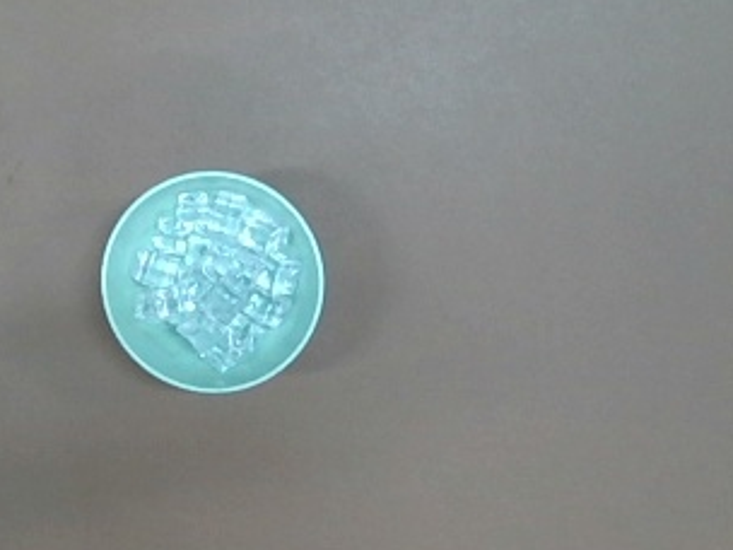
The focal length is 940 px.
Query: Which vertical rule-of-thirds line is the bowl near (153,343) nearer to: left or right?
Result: left
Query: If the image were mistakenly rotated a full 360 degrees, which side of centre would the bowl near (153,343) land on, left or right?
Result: left
